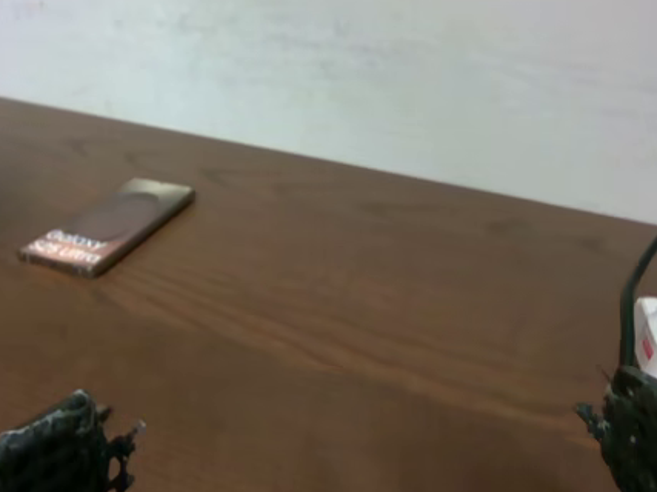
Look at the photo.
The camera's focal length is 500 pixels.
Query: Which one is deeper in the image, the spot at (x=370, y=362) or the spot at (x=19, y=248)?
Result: spot at (x=19, y=248)
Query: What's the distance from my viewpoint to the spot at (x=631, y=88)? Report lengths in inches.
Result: 19.4
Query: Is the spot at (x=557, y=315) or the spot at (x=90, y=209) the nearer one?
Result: spot at (x=557, y=315)
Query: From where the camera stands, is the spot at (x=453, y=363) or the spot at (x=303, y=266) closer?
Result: spot at (x=453, y=363)
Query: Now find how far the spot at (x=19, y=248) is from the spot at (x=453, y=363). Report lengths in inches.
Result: 14.7
